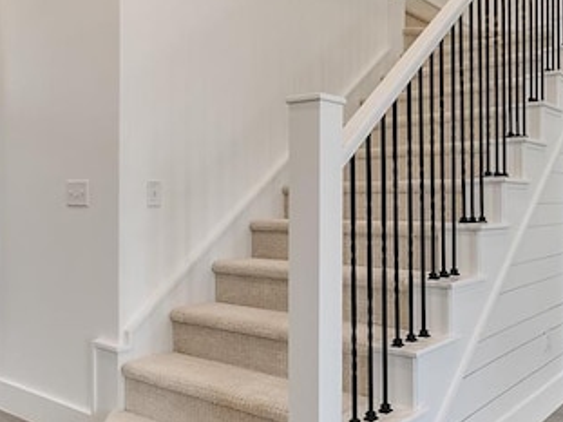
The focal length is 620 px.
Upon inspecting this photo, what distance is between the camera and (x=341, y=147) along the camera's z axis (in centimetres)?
181

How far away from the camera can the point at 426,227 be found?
2.61m

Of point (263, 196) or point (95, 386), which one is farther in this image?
point (263, 196)

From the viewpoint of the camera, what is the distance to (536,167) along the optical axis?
3024 millimetres

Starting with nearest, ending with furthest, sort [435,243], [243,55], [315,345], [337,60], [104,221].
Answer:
[315,345] < [435,243] < [104,221] < [243,55] < [337,60]

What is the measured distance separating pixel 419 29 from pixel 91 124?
322cm

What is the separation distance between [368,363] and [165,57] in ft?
5.56

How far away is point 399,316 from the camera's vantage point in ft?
7.28

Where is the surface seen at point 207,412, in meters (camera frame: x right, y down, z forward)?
(-0.28, 0.77, 2.43)

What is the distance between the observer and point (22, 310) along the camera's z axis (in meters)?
3.28

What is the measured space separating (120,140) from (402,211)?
131cm

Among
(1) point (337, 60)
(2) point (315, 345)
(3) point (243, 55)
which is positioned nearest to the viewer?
(2) point (315, 345)

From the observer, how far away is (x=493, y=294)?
2.58 m

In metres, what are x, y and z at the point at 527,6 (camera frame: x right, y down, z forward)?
(1.30, -1.08, 3.23)

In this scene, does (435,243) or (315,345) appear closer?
(315,345)

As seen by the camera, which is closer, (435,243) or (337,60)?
(435,243)

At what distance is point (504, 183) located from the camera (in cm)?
263

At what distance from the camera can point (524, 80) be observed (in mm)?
3075

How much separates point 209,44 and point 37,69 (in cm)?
87

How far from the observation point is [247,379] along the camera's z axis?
2.46 metres

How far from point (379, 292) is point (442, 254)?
288 mm

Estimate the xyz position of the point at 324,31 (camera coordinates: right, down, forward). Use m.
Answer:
(0.28, -1.13, 3.89)

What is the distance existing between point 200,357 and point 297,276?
121cm
